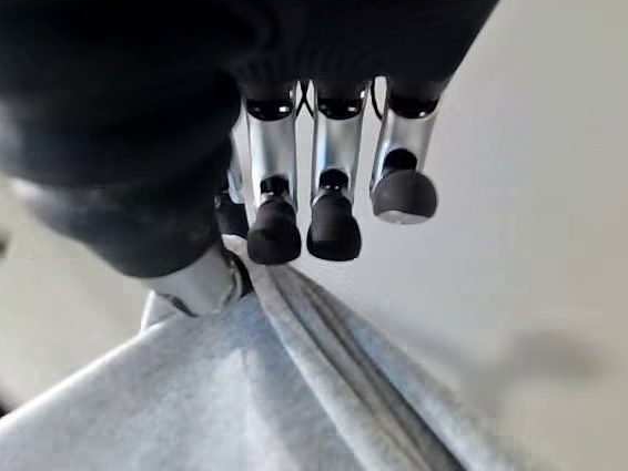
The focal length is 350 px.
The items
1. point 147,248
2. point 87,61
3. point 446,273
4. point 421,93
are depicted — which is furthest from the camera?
point 446,273

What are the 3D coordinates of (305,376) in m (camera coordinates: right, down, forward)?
(-0.003, 0.054, 0.131)

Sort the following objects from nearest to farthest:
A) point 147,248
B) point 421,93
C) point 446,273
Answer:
point 147,248
point 421,93
point 446,273

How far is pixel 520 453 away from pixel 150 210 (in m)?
0.132

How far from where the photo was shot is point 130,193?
0.218 ft

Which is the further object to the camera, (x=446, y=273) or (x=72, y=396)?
(x=446, y=273)

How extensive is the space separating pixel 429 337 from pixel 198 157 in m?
0.455

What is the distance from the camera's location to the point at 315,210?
0.143m

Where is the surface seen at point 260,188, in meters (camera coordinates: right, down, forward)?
(-0.022, -0.019, 0.145)

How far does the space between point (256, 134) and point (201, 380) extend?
104mm

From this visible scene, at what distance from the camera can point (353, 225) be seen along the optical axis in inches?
5.41

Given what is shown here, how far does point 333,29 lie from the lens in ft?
0.209

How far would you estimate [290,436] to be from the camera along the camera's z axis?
123mm

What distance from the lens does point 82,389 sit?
0.467 ft

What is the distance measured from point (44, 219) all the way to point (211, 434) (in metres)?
0.103

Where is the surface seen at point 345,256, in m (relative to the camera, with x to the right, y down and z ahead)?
(0.012, 0.008, 0.136)

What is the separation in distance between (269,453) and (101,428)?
7.1cm

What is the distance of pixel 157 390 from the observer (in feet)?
0.468

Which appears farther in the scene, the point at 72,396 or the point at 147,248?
the point at 72,396

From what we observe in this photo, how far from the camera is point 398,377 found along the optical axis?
0.127 meters

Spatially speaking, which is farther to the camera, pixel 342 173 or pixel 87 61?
pixel 342 173

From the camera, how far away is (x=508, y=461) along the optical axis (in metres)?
0.108

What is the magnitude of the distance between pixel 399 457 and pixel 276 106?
0.416 feet
